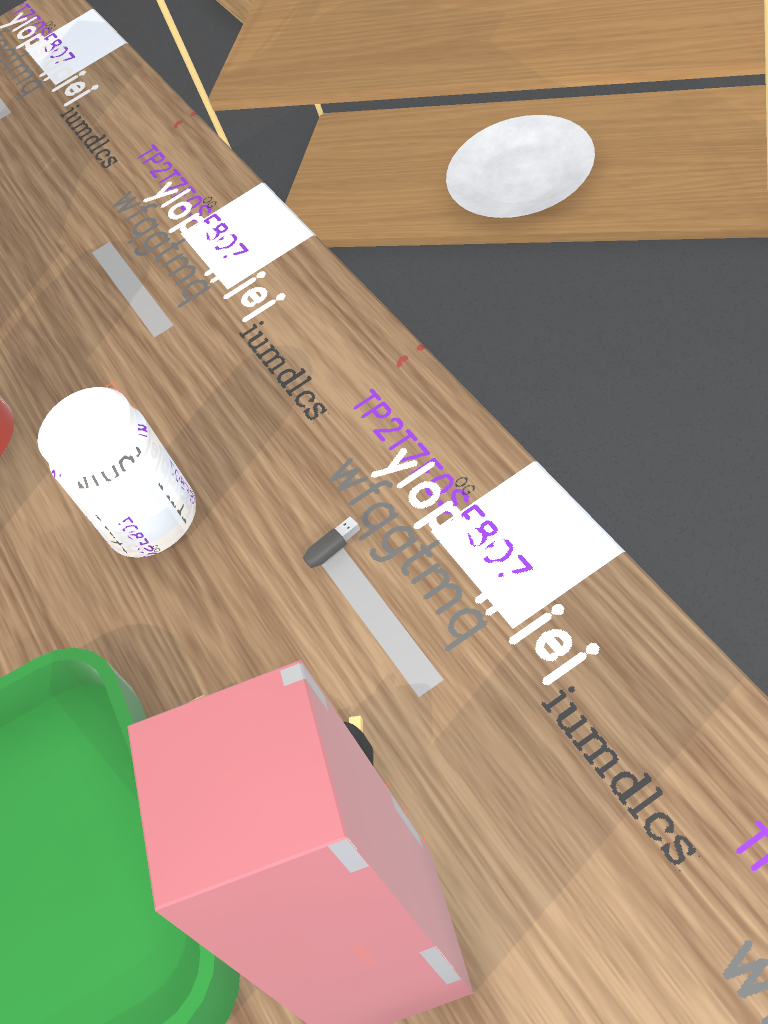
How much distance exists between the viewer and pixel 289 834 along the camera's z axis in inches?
15.87

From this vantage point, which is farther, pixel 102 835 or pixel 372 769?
pixel 102 835

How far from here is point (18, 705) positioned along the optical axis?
70.0 centimetres

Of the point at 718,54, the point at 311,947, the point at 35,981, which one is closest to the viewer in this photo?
the point at 311,947

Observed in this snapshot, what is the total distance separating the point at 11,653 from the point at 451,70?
1.144 m

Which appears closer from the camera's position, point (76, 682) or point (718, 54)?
point (76, 682)

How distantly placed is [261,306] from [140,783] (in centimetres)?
48.8

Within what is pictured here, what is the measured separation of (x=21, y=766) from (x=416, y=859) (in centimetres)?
26.3

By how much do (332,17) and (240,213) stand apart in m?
0.971

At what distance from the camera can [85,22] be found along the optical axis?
1140 millimetres

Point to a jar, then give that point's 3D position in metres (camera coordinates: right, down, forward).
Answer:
(117,471), at (-0.149, -0.023, 0.688)

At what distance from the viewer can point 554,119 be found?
1888 mm

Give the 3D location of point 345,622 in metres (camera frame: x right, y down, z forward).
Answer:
(-0.022, 0.062, 0.688)

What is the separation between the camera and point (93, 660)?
26.71 inches

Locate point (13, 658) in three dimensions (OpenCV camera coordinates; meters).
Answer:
(-0.222, 0.088, 0.737)

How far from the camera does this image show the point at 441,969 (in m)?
0.520

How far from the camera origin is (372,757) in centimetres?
62.2

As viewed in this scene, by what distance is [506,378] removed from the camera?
1665mm

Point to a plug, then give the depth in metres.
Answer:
(330,543), 0.710 metres
